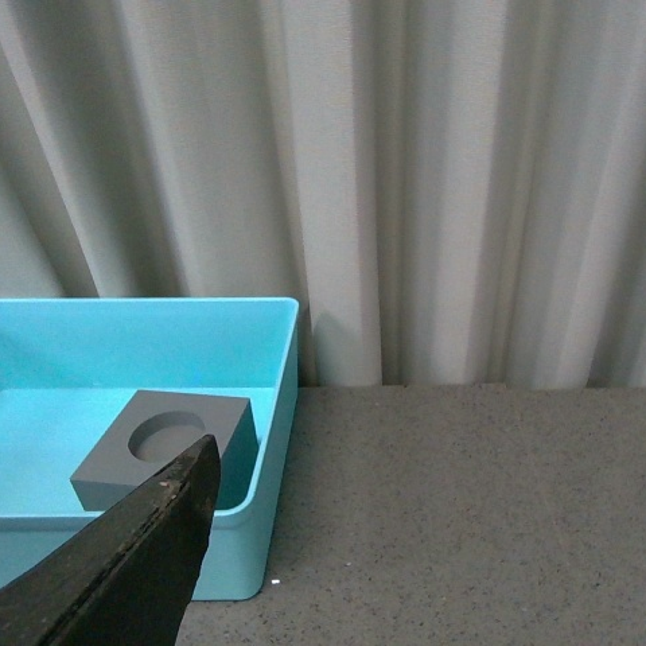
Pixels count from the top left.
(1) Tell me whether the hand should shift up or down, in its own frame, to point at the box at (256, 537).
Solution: The gripper should go down.
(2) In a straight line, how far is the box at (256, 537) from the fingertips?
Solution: Looks like 0.270 m.
